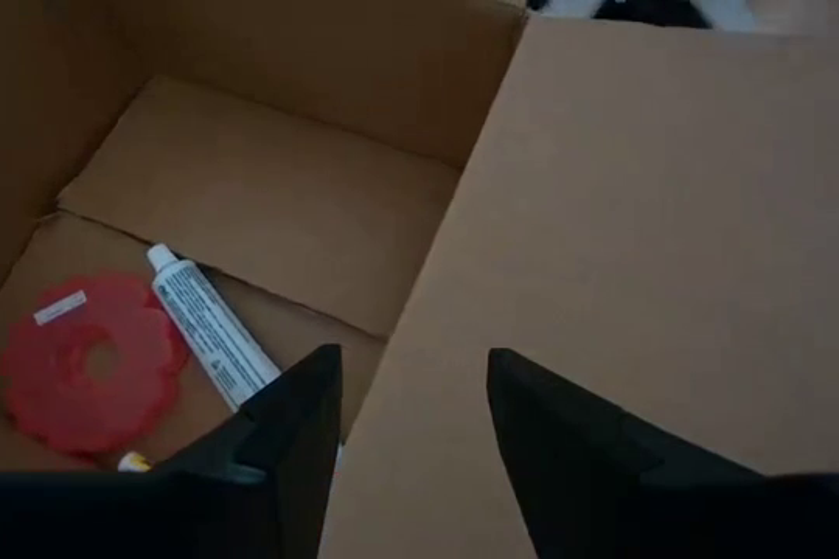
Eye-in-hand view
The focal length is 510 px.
Moving forward 100 mm, would the gripper's fingertips stop short of the white tube? Answer yes or no. yes
Is the white tube to the left of the fingers? Answer yes or no. yes
Tell me which way the red round disc should move sideways to be centred in the frame. right
Is advancing the gripper 90 mm too little to take its fingertips up to the red round disc? Answer yes or no. yes
